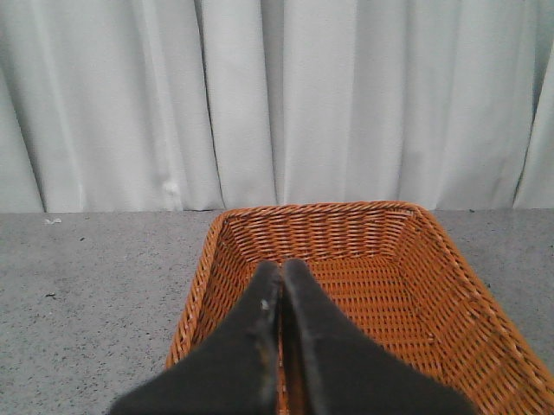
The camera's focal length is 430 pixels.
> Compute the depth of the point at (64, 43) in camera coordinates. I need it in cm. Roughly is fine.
56 centimetres.
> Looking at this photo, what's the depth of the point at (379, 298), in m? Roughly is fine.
0.42 metres.
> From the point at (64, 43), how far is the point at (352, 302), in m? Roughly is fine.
0.48 metres.
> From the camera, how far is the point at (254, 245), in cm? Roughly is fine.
49 centimetres.
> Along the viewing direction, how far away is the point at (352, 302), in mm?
417 millimetres.
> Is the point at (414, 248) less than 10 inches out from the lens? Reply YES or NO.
NO.
